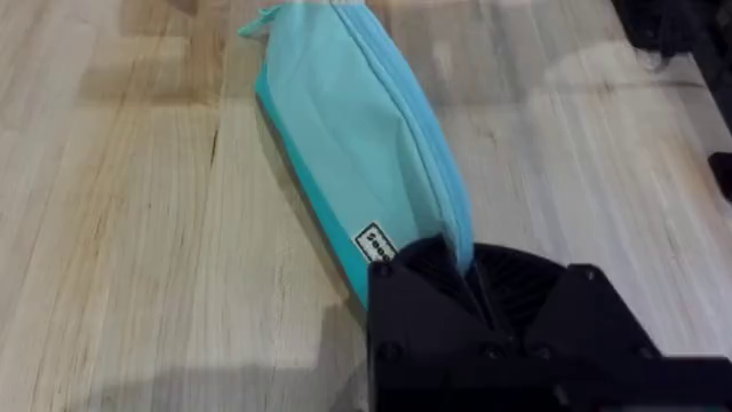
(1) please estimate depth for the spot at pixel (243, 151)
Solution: about 28.6 cm
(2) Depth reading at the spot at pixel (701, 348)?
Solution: about 28.4 cm
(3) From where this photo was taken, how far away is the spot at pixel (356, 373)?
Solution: about 23.8 cm
